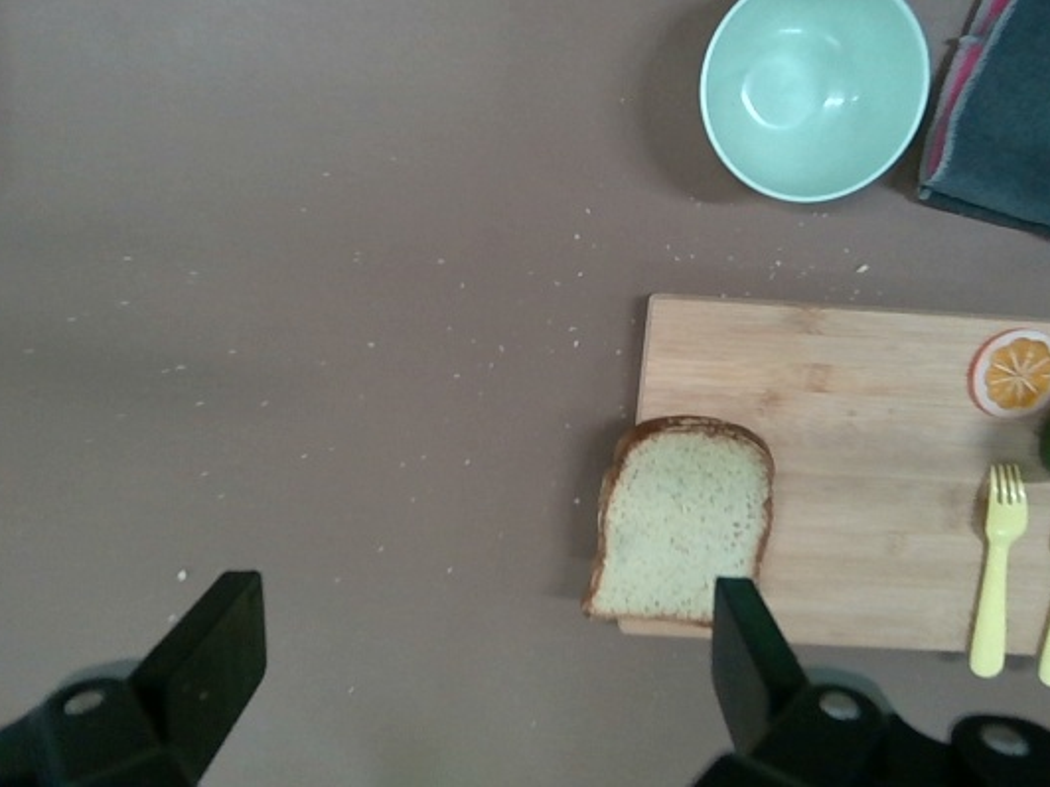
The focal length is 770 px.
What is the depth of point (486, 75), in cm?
45.2
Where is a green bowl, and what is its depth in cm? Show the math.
Location: (814, 81)
Endpoints: (701, 83), (928, 83)
Apparent size = 928 - 701 = 227 px
Actual size ~ 11.7 cm
Distance = focal length * actual size / apparent size = 770 * 11.7 / 227 = 39.7 cm
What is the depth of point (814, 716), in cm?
10.2
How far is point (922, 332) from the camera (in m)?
0.472
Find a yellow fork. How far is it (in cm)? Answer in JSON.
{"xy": [1007, 500], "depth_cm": 48.8}
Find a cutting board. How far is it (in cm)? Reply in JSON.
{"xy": [877, 432], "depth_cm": 48.7}
